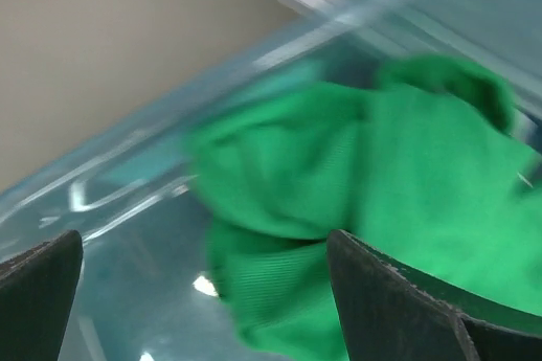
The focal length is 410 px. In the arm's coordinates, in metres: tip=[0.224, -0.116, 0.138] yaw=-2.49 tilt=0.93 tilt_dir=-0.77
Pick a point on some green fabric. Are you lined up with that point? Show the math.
Green fabric: at (409, 163)
Spot straight below the gripper: (230, 226)
Offset right in the picture ~ 0.082 m
Offset up in the picture ~ 0.030 m
Picture right, in the arm's axes = (cos(yaw), sin(yaw)) = (cos(-2.49), sin(-2.49)) = (-0.795, -0.606)
Picture up, in the arm's axes = (-sin(yaw), cos(yaw)) = (0.606, -0.795)
Move = offset right * picture right + offset up * picture up = 0.082 * (-0.795, -0.606) + 0.030 * (0.606, -0.795) = (-0.047, -0.074) m
New position = tip + move = (0.224, -0.116) + (-0.047, -0.074) = (0.177, -0.190) m
Length of the move = sqrt((-0.047)**2 + (-0.074)**2) = 0.088 m
Lined up (within 0.02 m)? 0.088 >= 0.02, so no
